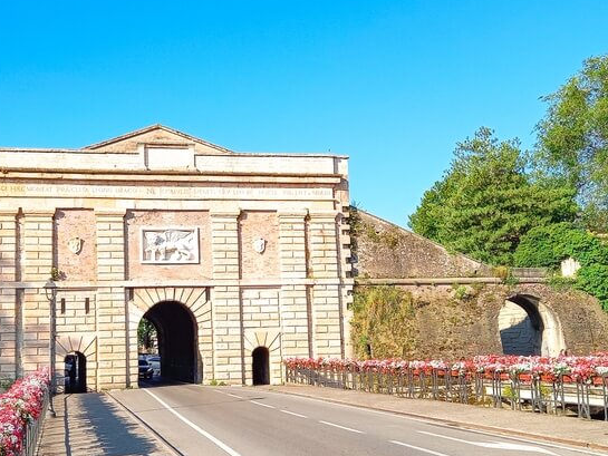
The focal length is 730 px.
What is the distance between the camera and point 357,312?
37916mm

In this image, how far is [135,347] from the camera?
34.1 m

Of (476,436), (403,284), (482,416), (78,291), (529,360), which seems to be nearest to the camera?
(476,436)

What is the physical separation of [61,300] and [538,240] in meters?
27.5

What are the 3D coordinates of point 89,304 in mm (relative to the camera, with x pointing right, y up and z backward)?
(-10028, -3606, -33220)

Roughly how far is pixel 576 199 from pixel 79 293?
3484 cm

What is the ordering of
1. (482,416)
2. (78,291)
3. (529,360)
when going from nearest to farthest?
(482,416), (529,360), (78,291)

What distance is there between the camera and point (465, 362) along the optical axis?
24865 mm

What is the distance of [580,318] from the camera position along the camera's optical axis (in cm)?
4152

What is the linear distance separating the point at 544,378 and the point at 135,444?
36.7 ft

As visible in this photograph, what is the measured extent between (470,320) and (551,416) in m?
21.6

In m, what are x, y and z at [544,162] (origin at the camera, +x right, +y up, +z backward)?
(16.59, 4.51, -53.43)

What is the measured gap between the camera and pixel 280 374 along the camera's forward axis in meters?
36.0

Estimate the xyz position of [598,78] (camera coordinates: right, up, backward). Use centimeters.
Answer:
(1929, 982, -5145)

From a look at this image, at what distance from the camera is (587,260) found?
42.2m

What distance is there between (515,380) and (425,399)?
4.32m

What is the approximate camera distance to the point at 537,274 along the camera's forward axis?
1656 inches

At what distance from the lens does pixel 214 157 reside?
3631 cm

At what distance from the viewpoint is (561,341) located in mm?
41087

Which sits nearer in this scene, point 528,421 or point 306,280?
point 528,421

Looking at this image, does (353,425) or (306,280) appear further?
(306,280)

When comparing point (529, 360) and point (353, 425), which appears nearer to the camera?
point (353, 425)

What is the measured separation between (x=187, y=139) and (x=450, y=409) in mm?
20871
